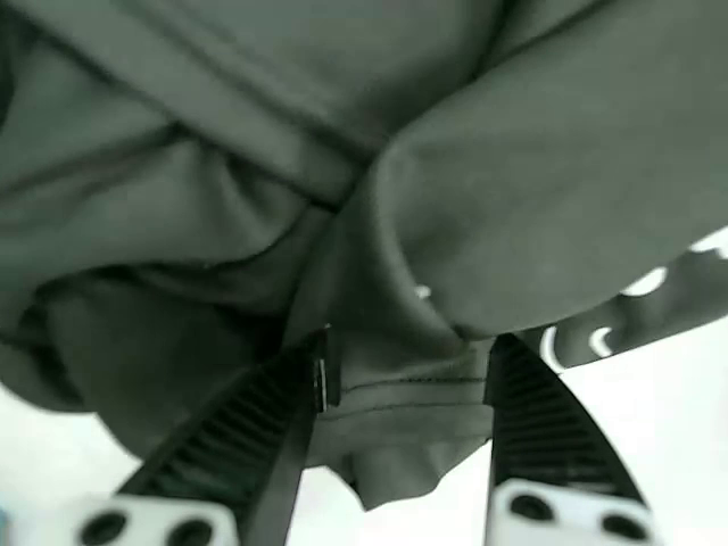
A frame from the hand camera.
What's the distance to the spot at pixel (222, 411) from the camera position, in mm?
Around 98 mm.
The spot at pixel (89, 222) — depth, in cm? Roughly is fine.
Around 10 cm.
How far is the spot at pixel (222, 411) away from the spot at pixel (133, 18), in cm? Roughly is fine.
Around 7 cm.
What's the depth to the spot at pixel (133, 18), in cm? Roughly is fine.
Around 8 cm.
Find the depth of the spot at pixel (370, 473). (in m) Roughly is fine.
Around 0.14 m.
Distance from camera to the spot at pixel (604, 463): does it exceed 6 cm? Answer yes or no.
Yes.
